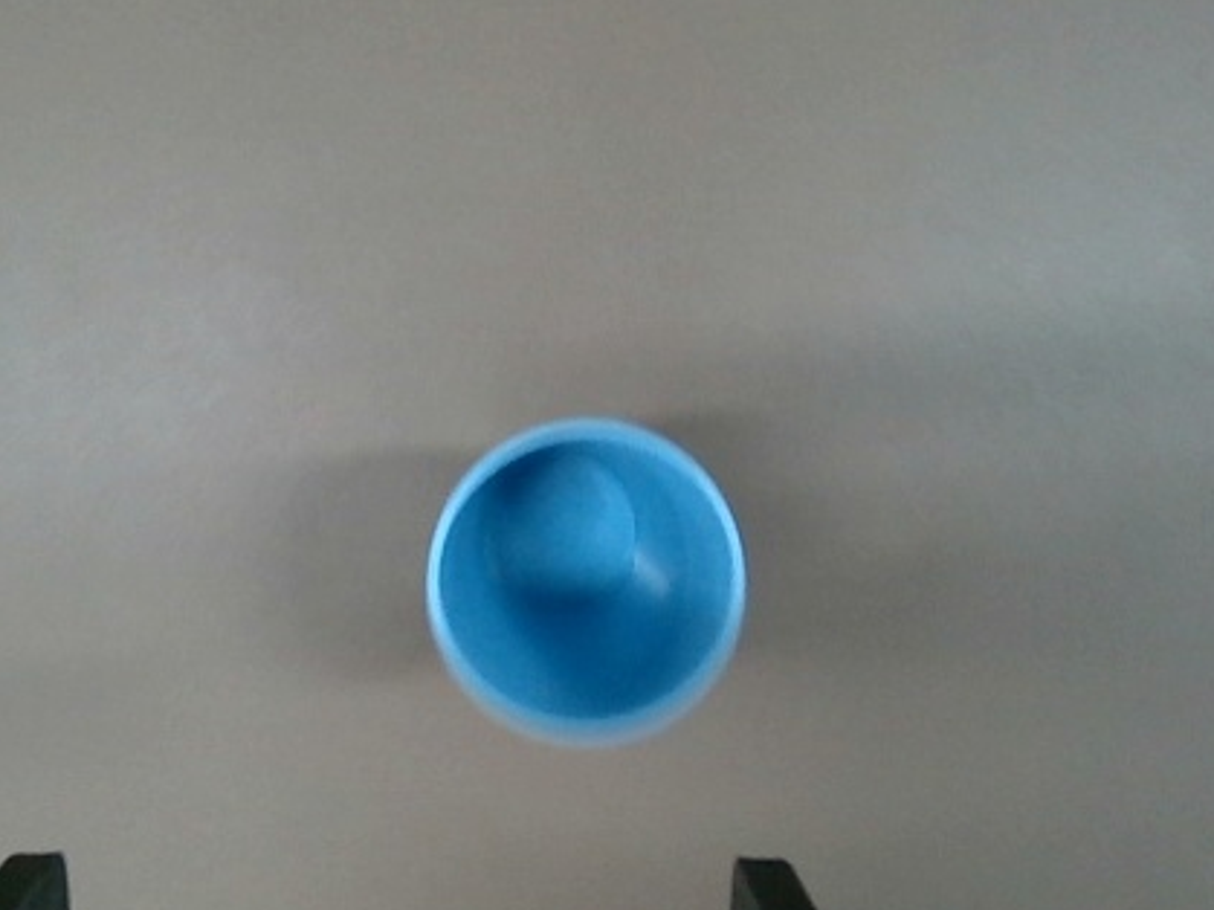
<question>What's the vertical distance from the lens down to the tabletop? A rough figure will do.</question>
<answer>15 in.</answer>
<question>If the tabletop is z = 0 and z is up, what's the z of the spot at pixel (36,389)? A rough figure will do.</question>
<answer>0 in.</answer>
